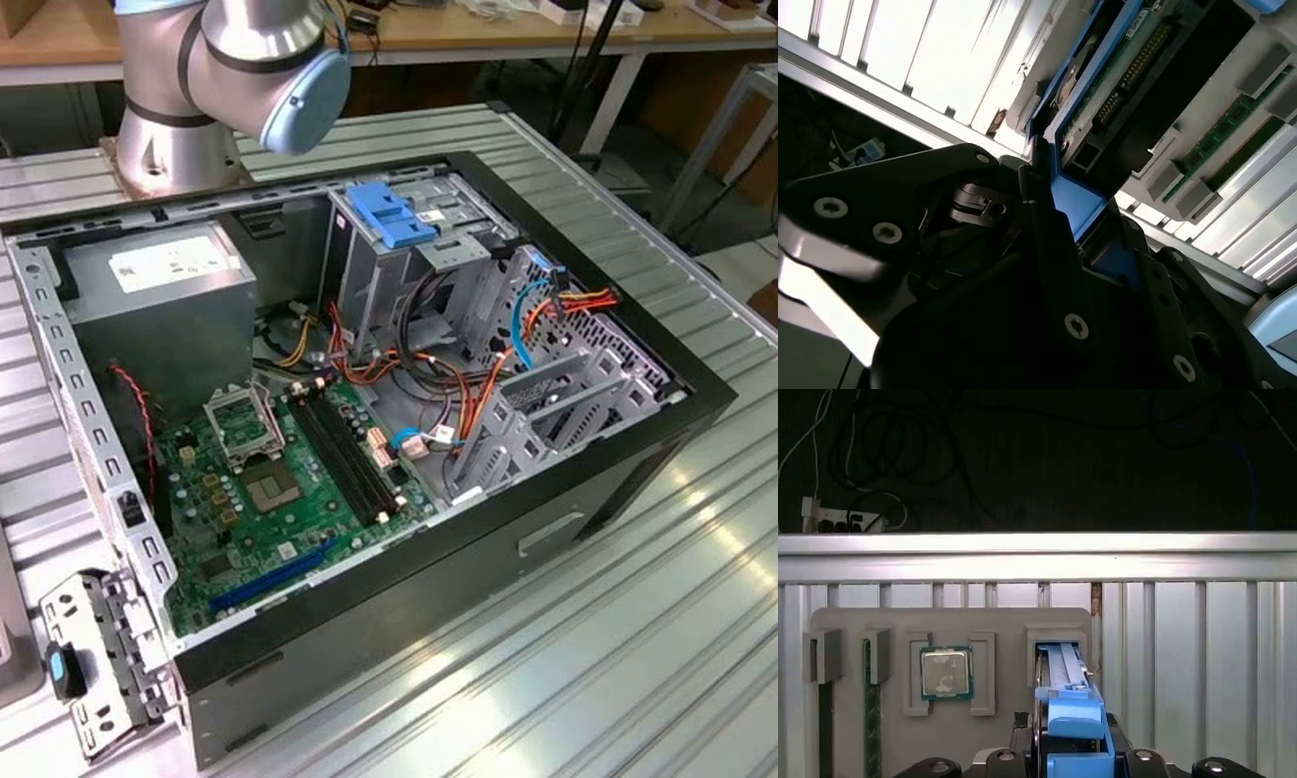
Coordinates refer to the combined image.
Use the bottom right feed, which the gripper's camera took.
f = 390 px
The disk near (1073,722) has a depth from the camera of 130mm.
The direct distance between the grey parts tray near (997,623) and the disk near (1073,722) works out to 162mm.
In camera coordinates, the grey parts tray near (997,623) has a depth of 286mm.
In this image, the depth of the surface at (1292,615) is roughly 295mm.
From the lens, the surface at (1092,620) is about 298mm away.
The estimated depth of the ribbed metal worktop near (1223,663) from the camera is 296mm.
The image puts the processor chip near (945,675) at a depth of 275mm.
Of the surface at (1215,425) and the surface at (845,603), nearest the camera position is the surface at (845,603).
